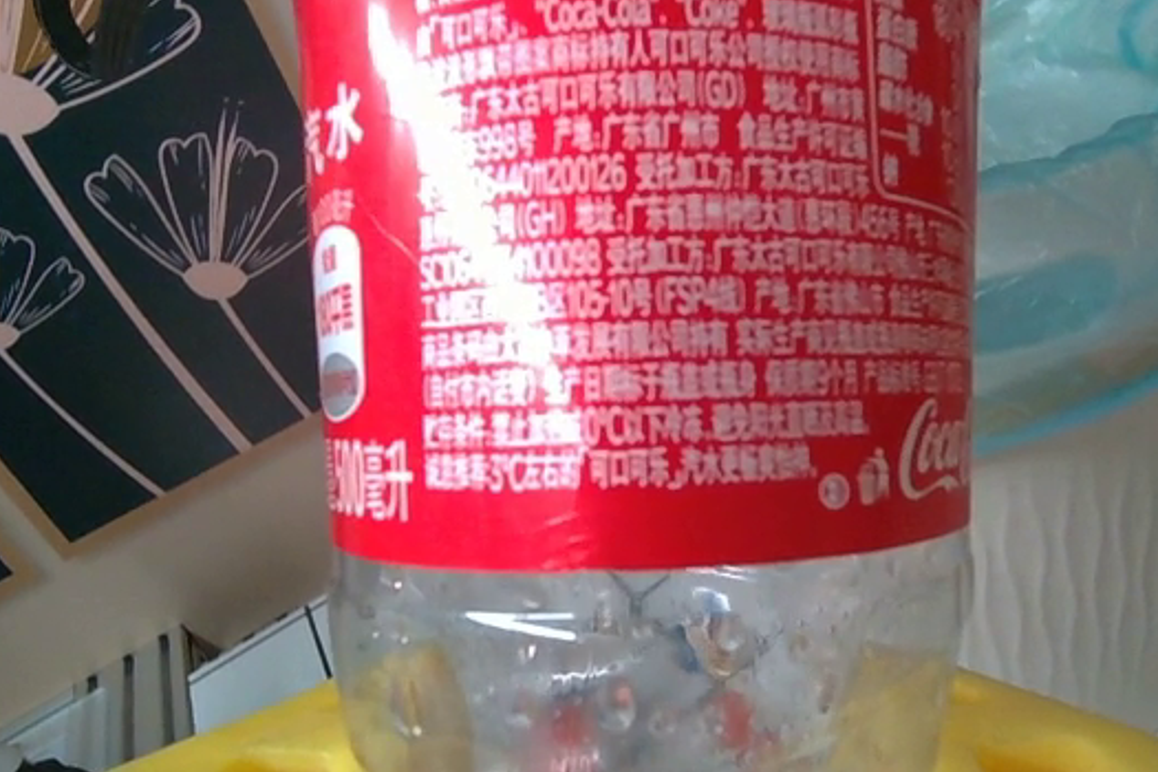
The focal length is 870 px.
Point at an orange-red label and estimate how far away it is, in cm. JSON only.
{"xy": [640, 93], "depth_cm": 5.5}
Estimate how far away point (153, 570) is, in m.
0.70
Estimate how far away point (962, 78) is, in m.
0.07
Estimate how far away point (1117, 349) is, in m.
0.26
